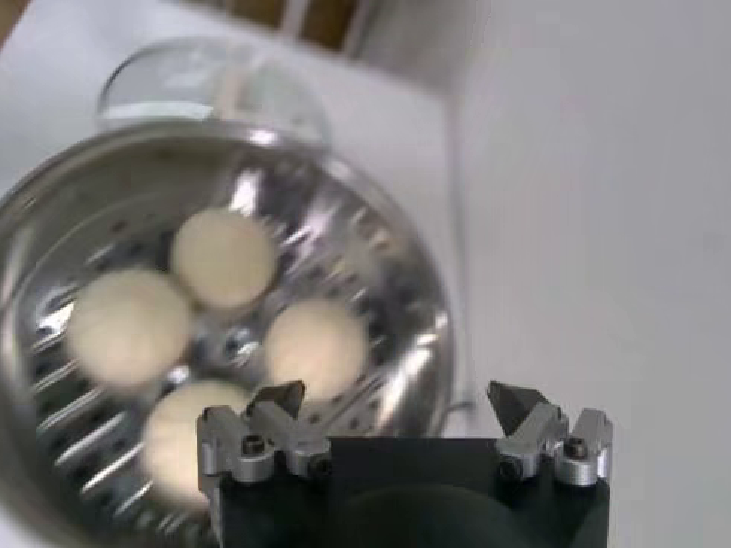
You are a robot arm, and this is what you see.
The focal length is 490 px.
Is the camera closer to the spot at column 255, row 96 than to the spot at column 268, row 367? Yes or no?
Answer: no
What is the distance between the camera and the spot at column 137, row 255? Report lengths in centimetres. Round it.
Answer: 37 cm
Is the spot at column 381, row 404 nearer the camera than the spot at column 553, row 104 is? Yes or no?
Answer: yes
Depth estimate for the spot at column 276, row 154, please. Report lengths in centimetres. Round it.
Answer: 39 cm
Report the depth value at the spot at column 554, row 460. Report lengths in centimetres. Round it.
Answer: 15 cm
